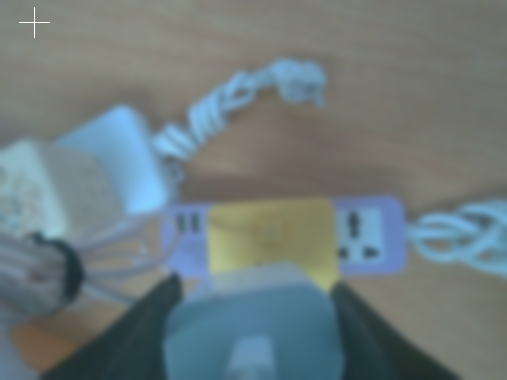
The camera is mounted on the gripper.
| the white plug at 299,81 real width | 35 mm |
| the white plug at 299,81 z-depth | 211 mm |
